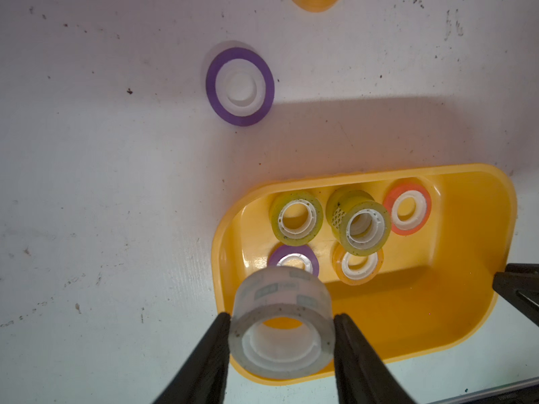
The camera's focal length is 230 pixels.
the purple tape roll at pixel (233, 54) grasp width	5 cm.
viewer distance to the purple tape roll at pixel (233, 54)	17 cm.
